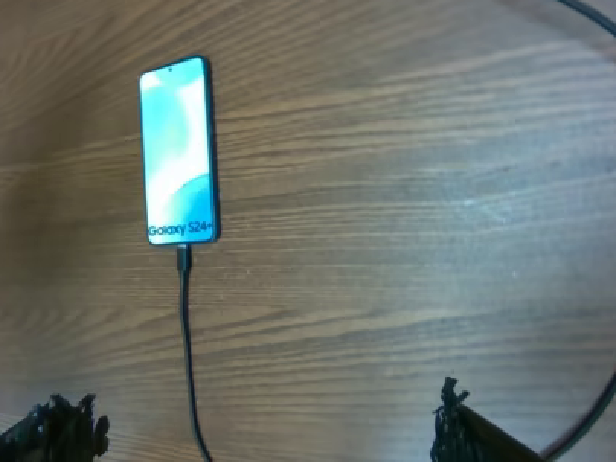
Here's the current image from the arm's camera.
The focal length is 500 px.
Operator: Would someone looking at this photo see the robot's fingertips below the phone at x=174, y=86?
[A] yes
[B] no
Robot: A
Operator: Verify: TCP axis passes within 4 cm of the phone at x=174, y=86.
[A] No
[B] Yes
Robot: A
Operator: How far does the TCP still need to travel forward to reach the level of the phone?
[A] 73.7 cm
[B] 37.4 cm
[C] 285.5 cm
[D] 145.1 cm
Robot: B
